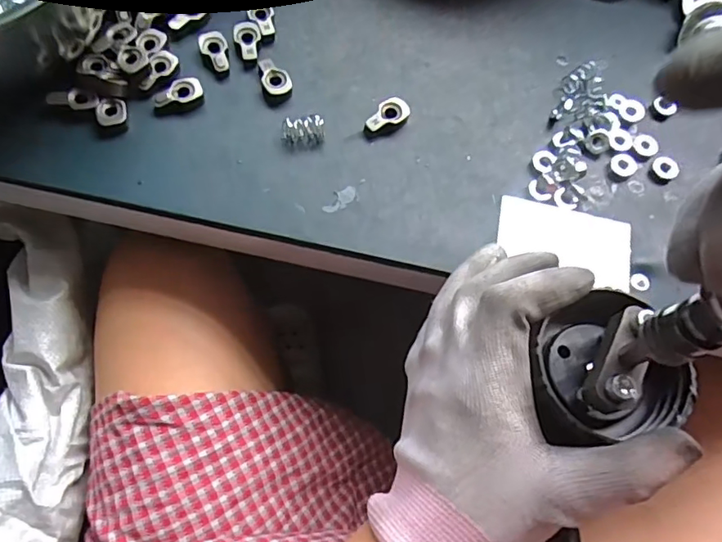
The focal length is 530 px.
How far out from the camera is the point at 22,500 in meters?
0.30

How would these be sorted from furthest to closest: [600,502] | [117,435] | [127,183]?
[117,435] > [127,183] > [600,502]

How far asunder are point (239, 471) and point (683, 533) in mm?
286

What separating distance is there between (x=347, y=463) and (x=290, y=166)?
22.8 cm

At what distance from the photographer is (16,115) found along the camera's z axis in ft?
0.97

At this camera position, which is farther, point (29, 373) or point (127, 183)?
point (29, 373)

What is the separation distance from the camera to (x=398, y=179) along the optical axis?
31.8 cm

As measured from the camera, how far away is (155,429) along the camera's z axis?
320mm

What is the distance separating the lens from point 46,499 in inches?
12.59

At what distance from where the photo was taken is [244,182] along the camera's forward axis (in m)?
0.31

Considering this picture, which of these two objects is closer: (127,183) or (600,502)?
(600,502)

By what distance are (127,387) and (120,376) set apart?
1.2cm

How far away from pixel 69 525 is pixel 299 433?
6.26 inches

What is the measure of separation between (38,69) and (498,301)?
0.932ft

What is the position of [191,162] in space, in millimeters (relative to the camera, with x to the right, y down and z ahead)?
(-100, -64, 306)

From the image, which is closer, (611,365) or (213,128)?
(611,365)

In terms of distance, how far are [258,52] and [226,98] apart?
0.04m

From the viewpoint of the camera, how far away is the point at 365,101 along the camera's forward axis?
13.17 inches

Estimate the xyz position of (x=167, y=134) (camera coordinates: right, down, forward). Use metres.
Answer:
(-0.116, -0.082, 0.310)

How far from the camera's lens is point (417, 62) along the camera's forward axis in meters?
0.35

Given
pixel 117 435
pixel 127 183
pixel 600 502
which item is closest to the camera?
pixel 600 502

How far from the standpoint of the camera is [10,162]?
0.29 metres

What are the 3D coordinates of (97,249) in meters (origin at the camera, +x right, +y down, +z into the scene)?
(-0.194, -0.016, 0.378)
